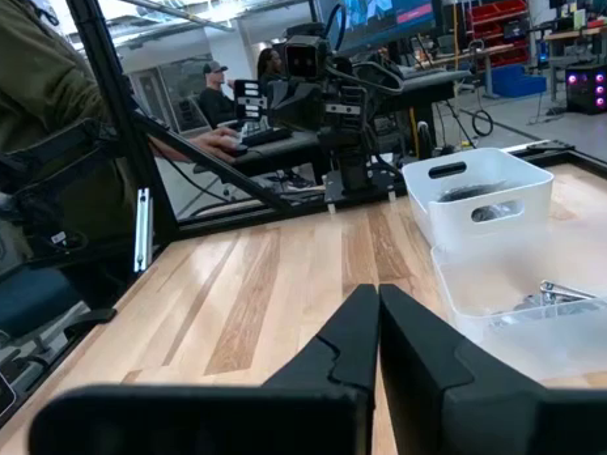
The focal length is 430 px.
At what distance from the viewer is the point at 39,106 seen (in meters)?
0.800

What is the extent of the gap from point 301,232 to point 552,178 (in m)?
0.384

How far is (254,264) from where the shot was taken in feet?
2.032

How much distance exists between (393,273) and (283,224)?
30.6cm

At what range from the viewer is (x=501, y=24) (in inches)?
195.19

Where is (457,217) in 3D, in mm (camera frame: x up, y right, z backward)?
(10, 164, -438)

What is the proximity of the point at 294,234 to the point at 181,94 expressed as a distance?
415.8cm

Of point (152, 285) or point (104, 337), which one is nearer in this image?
point (104, 337)

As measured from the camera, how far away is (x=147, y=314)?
0.551m

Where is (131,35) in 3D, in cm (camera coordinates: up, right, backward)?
(182.6, -162.9, -414.2)

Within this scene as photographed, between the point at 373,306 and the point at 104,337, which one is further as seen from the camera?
the point at 104,337

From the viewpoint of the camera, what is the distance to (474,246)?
1.482ft

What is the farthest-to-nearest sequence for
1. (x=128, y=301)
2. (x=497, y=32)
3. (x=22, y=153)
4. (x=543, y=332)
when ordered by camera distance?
1. (x=497, y=32)
2. (x=22, y=153)
3. (x=128, y=301)
4. (x=543, y=332)

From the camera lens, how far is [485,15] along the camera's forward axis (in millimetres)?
4854

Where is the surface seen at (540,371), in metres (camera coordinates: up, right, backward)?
(-0.101, 0.166, -0.281)

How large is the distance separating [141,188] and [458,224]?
0.562 metres

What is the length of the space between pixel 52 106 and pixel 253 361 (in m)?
0.676

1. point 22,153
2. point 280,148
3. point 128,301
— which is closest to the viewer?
point 128,301

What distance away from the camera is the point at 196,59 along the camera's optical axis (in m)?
4.319

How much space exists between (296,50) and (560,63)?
542.1 centimetres

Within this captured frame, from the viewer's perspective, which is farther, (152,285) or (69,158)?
(69,158)

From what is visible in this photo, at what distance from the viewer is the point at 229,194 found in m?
0.919

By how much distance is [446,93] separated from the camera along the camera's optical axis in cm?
116.6
